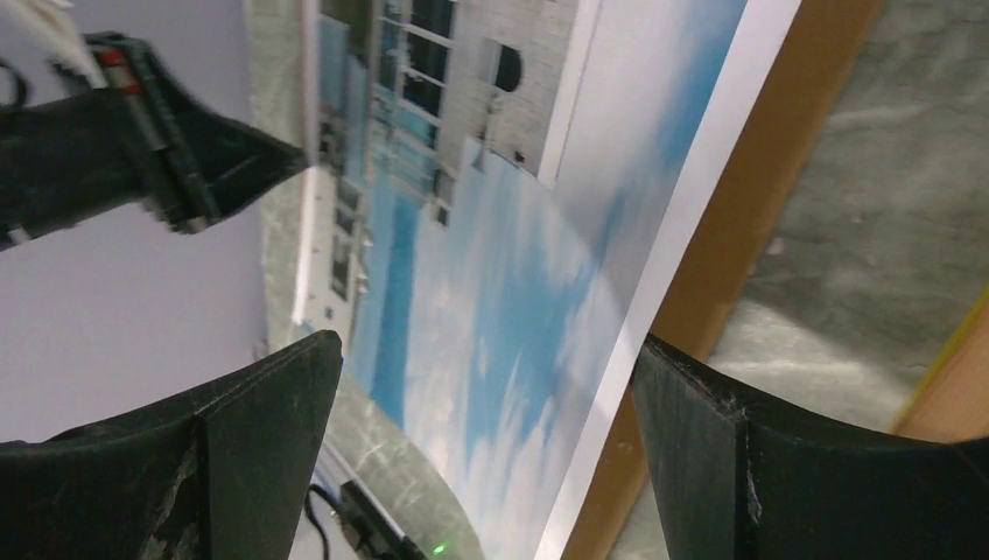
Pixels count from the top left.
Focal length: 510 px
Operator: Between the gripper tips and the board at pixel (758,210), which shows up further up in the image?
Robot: The board at pixel (758,210)
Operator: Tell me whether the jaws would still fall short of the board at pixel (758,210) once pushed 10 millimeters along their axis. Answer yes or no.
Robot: Yes
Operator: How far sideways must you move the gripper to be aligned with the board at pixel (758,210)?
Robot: 8.4 centimeters right
